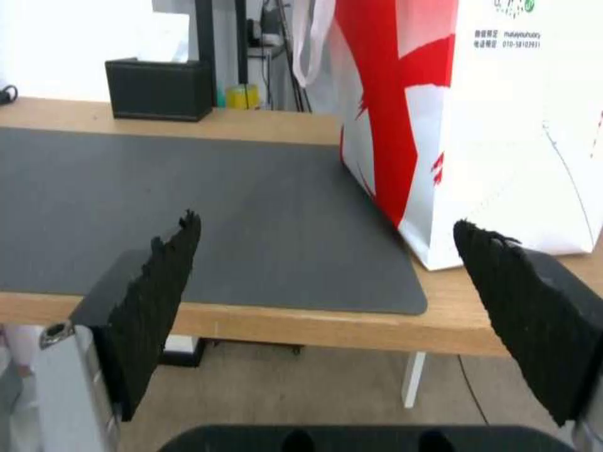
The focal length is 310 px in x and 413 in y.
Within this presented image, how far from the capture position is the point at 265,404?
3.792ft

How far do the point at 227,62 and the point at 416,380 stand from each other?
1271 mm

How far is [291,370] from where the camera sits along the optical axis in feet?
4.185

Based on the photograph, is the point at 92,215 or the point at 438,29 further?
the point at 92,215

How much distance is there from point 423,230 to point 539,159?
115mm

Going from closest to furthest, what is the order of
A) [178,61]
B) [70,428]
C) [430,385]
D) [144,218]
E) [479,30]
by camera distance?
1. [70,428]
2. [479,30]
3. [144,218]
4. [178,61]
5. [430,385]

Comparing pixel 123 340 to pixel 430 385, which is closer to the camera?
pixel 123 340

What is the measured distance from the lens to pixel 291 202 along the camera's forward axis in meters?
0.409

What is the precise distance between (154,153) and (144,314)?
515 mm

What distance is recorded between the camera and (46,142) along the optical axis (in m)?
0.560

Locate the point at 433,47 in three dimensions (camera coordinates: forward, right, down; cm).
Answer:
(25.6, 10.9, -11.3)

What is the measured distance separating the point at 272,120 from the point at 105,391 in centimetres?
72.6

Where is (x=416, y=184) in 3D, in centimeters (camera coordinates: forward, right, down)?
(29.2, 10.7, -3.0)

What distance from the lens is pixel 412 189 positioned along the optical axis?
0.297 meters

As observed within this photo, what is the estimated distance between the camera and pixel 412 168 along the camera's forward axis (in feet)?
0.959

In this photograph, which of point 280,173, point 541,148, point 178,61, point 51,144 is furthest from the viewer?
point 178,61

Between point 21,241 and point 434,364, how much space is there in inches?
55.01

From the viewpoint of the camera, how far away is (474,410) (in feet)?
3.864

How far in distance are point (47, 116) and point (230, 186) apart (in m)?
0.582

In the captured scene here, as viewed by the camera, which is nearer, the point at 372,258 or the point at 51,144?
the point at 372,258

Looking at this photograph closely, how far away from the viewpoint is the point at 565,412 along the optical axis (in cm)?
7.9

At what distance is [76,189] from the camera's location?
0.415 meters

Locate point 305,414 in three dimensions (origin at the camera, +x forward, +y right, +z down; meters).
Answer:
(1.132, 0.005, 0.523)
